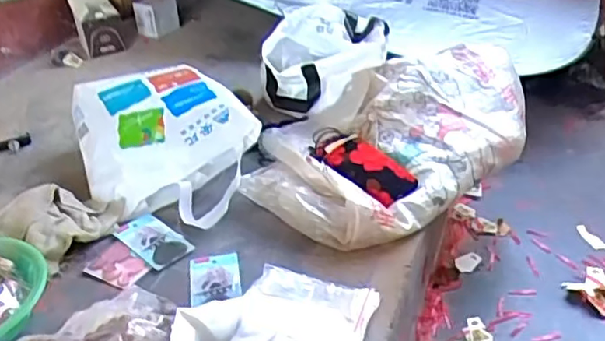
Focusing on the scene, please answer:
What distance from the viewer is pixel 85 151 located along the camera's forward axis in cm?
118.7

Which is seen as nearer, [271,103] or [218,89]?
[218,89]

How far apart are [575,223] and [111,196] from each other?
3.137 feet

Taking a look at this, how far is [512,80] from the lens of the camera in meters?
1.255

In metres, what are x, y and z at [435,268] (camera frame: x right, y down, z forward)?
(0.264, 0.194, 1.209)

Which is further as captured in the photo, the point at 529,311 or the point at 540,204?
the point at 540,204

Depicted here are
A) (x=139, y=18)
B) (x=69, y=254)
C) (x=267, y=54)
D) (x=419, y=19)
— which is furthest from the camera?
(x=139, y=18)

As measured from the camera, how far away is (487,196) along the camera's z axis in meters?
1.405

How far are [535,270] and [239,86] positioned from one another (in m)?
0.780

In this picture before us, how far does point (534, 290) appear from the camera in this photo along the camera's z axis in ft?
3.747

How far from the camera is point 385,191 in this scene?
102.9cm

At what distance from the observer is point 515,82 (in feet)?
4.141

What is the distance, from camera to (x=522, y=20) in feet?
5.700

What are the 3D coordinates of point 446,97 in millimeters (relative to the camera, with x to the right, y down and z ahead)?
(286, -144, 1204)

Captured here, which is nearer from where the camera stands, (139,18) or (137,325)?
(137,325)

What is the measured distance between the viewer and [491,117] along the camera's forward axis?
116.6 centimetres

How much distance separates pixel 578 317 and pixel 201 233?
681 millimetres

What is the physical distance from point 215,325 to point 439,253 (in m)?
0.654

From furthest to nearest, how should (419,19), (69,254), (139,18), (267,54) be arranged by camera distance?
(139,18), (419,19), (267,54), (69,254)

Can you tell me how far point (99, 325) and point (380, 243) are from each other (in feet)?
1.458

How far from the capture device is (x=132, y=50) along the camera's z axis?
6.373 feet

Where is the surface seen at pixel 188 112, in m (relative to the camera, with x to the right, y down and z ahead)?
(-0.221, -0.112, 1.178)

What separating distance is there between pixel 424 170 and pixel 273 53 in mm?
492
